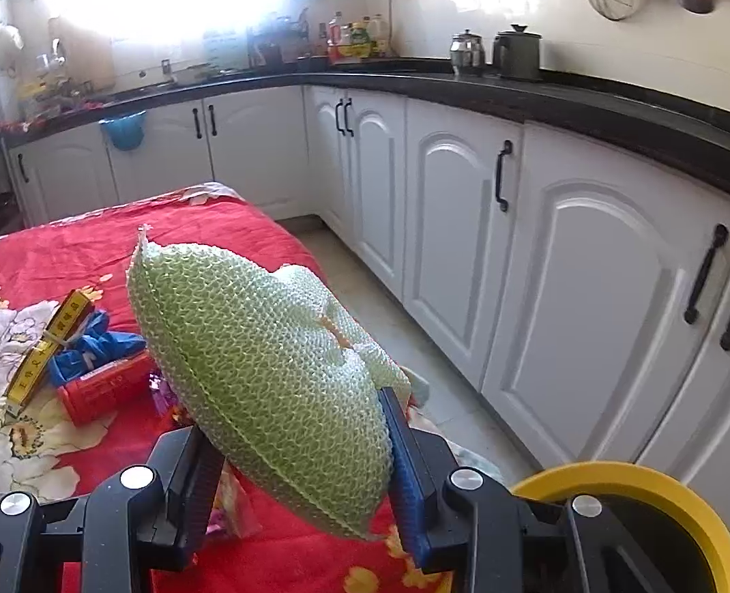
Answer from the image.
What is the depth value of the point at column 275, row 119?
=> Its depth is about 1.58 m.
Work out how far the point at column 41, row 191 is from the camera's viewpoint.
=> Depth: 1.28 m.
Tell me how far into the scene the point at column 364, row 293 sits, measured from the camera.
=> 1.41 m, roughly.
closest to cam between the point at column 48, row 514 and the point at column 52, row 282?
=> The point at column 48, row 514 sits closer.
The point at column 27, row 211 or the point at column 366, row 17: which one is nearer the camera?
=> Looks like the point at column 27, row 211.
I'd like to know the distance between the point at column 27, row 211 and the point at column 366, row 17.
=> Somewhere around 1.91 m.
